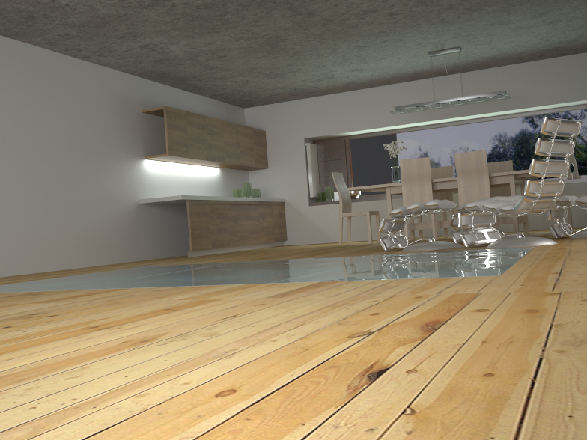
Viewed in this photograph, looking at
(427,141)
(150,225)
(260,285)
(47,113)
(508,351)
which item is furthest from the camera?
(427,141)

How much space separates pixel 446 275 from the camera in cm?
313

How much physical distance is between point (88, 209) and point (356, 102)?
5.00 m

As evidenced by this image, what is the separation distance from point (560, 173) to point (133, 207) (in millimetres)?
5184

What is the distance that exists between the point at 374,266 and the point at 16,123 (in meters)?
4.46

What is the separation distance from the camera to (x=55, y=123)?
286 inches

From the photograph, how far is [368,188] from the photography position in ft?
28.1

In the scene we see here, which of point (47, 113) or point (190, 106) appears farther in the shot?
point (190, 106)

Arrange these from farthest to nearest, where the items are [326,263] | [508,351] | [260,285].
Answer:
[326,263], [260,285], [508,351]

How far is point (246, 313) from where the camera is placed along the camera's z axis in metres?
2.17

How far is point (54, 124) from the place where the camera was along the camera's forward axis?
7234mm

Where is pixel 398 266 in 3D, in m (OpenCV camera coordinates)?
(0.62, 0.28, 3.94)

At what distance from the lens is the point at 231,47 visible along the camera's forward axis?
7.77 m

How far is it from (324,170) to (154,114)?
353 cm

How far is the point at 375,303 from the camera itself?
2.21 m

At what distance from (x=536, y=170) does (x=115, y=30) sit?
4320 millimetres

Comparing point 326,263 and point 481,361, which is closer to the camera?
point 481,361

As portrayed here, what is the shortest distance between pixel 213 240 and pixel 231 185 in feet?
6.99

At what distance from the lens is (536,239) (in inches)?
212

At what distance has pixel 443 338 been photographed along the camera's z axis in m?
1.48

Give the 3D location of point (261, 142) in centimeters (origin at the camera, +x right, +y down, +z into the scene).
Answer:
(-54, -132, 1129)

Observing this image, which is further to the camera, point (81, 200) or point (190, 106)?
point (190, 106)

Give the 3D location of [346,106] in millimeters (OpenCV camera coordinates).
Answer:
(859, -1854, 10912)
